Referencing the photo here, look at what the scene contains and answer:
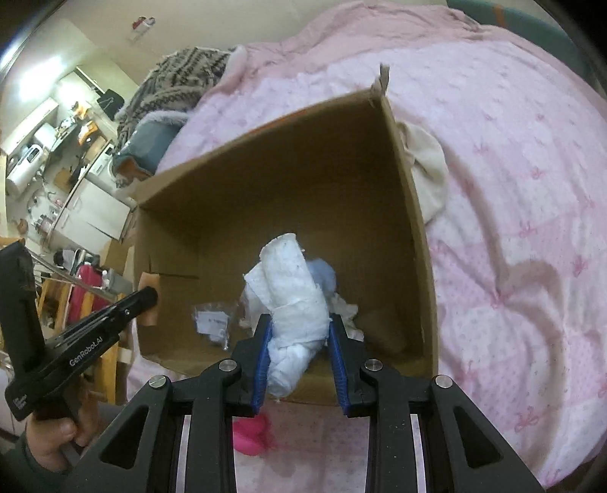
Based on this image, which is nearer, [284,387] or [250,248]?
[284,387]

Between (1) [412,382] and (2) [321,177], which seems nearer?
(1) [412,382]

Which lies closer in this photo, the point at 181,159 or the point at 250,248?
the point at 250,248

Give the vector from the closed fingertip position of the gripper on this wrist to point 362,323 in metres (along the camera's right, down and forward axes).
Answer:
(0.052, 0.016, 0.067)

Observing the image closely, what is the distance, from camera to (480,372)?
134 mm

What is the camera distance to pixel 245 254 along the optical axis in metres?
0.27

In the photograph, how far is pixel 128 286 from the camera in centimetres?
136.1

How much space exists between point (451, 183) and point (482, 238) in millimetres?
77

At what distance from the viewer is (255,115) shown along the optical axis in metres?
0.52

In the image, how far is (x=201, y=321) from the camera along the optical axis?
0.28 meters

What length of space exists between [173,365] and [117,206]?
2.89m

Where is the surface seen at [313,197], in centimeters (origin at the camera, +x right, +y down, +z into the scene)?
(1.3, -7.0, 24.0)

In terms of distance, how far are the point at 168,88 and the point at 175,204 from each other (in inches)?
27.43

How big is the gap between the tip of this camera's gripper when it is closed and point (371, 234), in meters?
0.12

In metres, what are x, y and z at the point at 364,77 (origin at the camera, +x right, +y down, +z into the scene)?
(0.146, -0.437, 0.406)

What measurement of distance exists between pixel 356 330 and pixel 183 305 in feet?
0.73

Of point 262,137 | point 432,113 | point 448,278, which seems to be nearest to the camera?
point 262,137

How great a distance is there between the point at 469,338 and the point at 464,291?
0.05 meters

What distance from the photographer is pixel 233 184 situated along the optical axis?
0.725 feet

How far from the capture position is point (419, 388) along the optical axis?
0.219 ft

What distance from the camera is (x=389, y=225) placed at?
20.3 cm

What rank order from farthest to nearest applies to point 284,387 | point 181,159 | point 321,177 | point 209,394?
point 181,159, point 321,177, point 284,387, point 209,394

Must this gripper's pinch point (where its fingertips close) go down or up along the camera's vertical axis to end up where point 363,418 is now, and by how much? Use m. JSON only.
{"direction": "down", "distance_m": 0.099}

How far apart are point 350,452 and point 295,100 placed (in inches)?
26.66

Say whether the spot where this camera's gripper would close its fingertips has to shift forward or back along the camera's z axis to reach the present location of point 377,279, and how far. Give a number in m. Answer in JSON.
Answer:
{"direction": "forward", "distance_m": 0.075}

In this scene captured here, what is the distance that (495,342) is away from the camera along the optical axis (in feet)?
0.47

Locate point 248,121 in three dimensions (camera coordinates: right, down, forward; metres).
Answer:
(-0.136, -0.364, 0.510)
